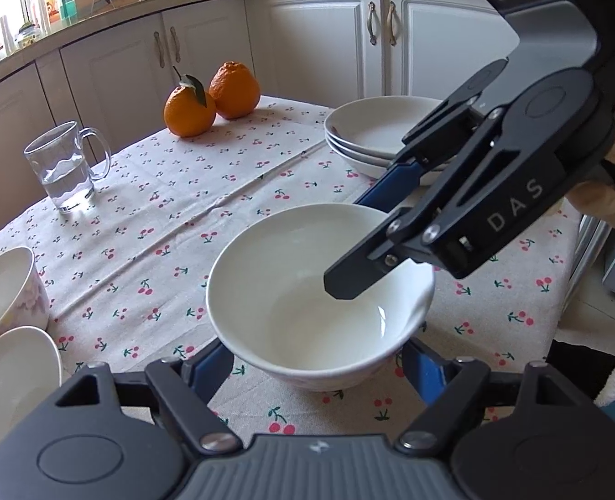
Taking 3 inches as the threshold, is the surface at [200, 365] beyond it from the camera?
Yes
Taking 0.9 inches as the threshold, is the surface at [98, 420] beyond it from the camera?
Yes
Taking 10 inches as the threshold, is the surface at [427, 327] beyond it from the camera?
No
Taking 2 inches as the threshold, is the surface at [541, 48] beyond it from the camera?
Yes
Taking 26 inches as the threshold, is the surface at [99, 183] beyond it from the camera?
No
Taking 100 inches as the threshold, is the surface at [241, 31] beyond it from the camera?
No
